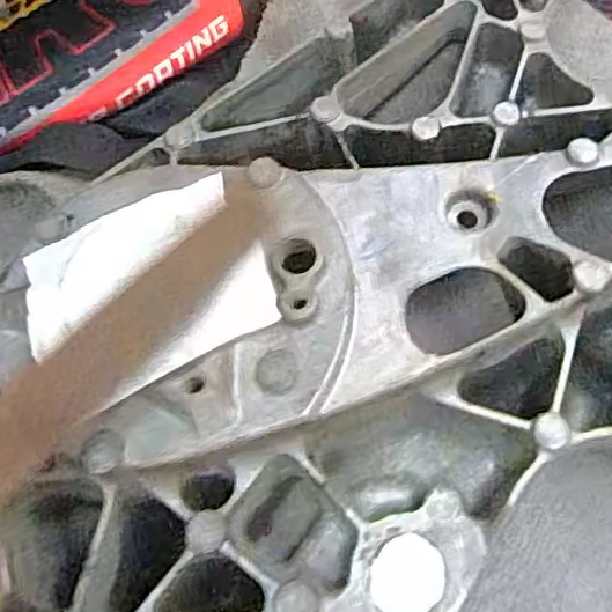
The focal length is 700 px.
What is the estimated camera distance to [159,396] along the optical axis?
0.666ft

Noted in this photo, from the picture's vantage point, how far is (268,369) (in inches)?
8.10

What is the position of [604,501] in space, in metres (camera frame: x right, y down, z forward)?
(0.099, 0.063, 0.231)

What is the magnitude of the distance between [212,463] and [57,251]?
0.076 metres

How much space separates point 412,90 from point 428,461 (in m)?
0.162

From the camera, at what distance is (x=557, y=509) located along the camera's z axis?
22.9cm

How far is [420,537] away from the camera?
0.211 m

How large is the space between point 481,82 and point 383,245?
113 millimetres

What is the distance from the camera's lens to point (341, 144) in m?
0.249

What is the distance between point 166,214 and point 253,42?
0.442 ft

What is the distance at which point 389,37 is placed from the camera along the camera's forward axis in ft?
0.974

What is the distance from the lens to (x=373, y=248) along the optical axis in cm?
21.9

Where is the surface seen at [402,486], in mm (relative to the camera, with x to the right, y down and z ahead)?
(32, 56, 232)

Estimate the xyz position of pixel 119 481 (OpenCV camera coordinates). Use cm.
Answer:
(-5.1, 4.8, 21.3)

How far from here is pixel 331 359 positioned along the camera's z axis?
0.673 ft

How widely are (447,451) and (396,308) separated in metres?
0.061

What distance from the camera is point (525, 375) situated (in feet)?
0.803
